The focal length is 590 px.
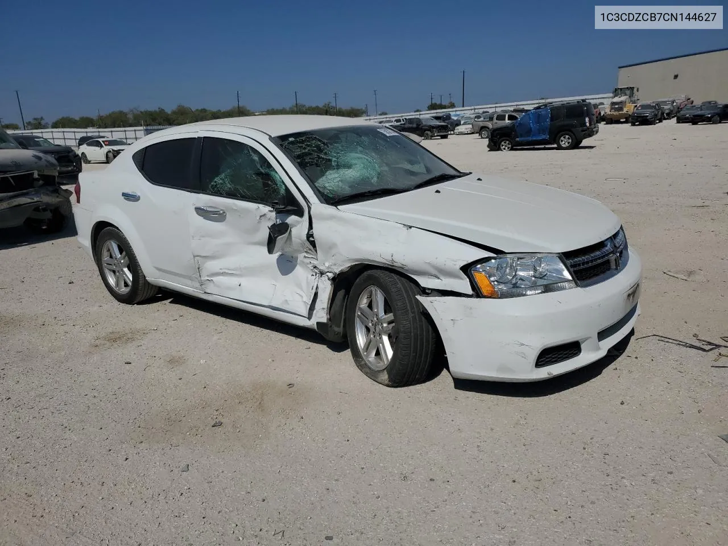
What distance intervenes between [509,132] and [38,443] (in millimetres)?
23625

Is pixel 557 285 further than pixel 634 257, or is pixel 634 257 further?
pixel 634 257

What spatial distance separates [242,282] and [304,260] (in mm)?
685

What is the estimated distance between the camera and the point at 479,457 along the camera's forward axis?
300 cm

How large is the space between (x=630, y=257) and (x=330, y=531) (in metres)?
2.64

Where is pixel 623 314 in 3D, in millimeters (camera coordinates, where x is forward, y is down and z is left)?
(3514, 244, -1531)

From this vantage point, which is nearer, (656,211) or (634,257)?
(634,257)

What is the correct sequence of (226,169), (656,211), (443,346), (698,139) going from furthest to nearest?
(698,139) > (656,211) > (226,169) > (443,346)

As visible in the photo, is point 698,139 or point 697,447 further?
point 698,139

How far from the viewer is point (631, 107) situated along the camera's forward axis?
44656 millimetres

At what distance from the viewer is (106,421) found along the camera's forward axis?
3.65 m

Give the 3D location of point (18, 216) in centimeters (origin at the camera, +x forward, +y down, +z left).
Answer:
(848, -80, 493)

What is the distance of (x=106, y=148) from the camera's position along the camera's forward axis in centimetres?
3033

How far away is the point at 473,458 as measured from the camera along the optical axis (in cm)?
300

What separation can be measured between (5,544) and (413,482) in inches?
73.0

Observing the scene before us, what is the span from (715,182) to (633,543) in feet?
32.7

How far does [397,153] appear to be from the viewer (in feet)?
15.8

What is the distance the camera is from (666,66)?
7225cm

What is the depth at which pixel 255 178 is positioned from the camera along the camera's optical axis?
4.33m

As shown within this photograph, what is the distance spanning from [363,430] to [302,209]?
151cm

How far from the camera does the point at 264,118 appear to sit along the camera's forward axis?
506 centimetres

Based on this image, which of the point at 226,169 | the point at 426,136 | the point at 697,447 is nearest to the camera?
the point at 697,447

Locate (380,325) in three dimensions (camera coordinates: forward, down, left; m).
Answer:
(3.73, 0.33, -0.10)
